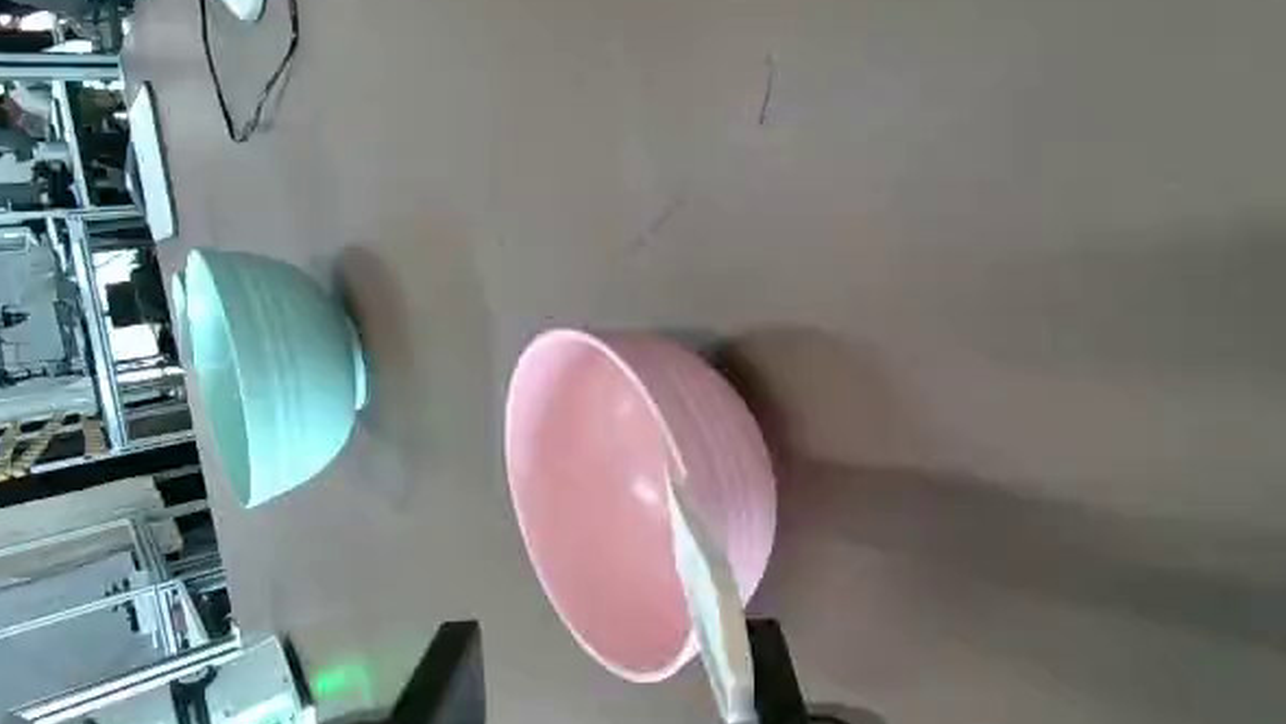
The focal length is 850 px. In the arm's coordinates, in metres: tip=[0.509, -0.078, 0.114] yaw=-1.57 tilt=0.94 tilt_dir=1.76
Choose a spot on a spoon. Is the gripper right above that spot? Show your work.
Spoon: at (702, 581)
Spot straight below the gripper: (712, 608)
Gap right in the picture ≈ -0.007 m
Gap up in the picture ≈ 0.002 m
Picture right, in the arm's axes = (cos(yaw), sin(yaw)) = (cos(-1.57), sin(-1.57)) = (0.001, -1.000)
Picture up, in the arm's axes = (-sin(yaw), cos(yaw)) = (1.000, 0.001)
Move = gap right × picture right + gap up × picture up = -0.007 × (0.001, -1.000) + 0.002 × (1.000, 0.001) = (0.002, 0.007) m
New position = tip + move = (0.509, -0.078) + (0.002, 0.007) = (0.511, -0.071) m
Length of the move = √(0.002² + 0.007²) = 0.007 m
Lined up (within 0.02 m)? 0.007 < 0.02, so yes
